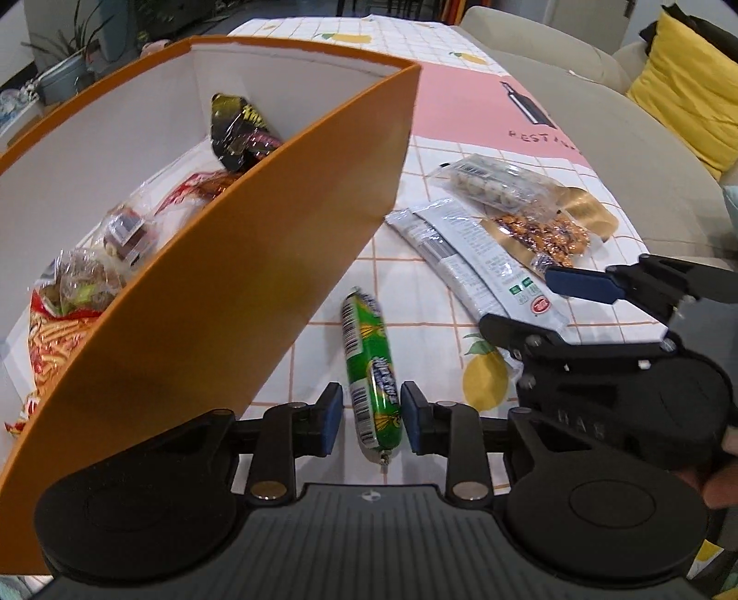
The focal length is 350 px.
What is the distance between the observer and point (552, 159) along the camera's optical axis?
33.3cm

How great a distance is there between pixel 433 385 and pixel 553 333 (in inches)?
2.86

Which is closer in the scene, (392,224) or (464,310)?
(464,310)

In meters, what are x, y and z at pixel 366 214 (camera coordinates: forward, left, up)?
(0.201, 0.003, 0.056)

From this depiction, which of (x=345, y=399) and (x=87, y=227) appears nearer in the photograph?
(x=345, y=399)

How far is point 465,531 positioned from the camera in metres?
0.049

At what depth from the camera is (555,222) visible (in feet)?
0.760

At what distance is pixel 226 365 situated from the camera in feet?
0.414

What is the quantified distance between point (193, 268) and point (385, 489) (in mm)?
73

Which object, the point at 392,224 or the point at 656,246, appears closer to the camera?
the point at 392,224

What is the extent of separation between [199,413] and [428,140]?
0.317 metres

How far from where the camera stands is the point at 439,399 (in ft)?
0.593

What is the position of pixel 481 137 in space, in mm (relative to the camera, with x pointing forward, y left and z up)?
(336, -123, 190)

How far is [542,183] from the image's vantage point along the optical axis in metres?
0.249

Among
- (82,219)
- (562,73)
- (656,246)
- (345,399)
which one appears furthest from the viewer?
(562,73)

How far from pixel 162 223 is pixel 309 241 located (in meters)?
0.113

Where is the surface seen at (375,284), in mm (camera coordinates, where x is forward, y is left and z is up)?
(217, -3, 15)

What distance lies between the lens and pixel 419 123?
337mm

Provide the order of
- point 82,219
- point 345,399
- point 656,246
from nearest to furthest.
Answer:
point 345,399 < point 82,219 < point 656,246

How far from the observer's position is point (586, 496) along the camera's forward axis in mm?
50

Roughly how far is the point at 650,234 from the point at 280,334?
1.404 ft

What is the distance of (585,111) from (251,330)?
0.678m

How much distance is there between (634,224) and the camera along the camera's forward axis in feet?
1.031
